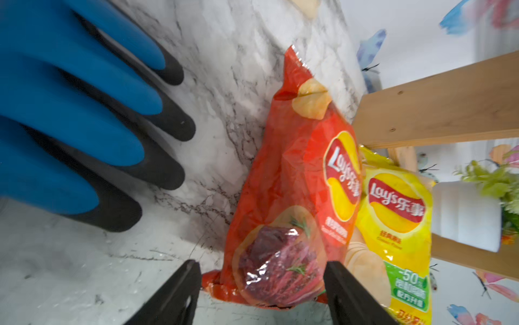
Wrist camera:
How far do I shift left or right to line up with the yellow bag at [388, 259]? Right 14.7 cm.
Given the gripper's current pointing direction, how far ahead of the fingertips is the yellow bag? 8.1 cm.
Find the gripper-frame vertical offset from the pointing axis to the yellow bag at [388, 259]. Down 9.8 cm.
